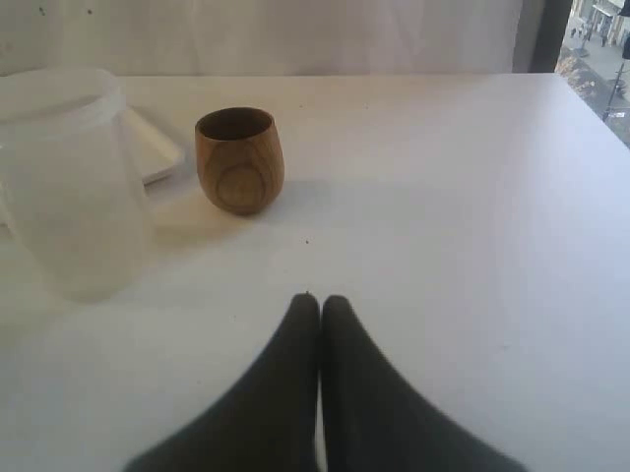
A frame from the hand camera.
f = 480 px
camera depth of the spot at pixel (73, 367): 0.33 m
more remote of the wooden cup at (240, 158) and the frosted plastic tub at (64, 176): The wooden cup
camera depth of the spot at pixel (411, 419): 0.07 m
the spot at pixel (87, 308) or the spot at pixel (289, 96) farther away: The spot at pixel (289, 96)
the spot at pixel (296, 437) distance from lens: 0.06 m
closer: the spot at pixel (234, 14) or the spot at pixel (80, 436): The spot at pixel (80, 436)
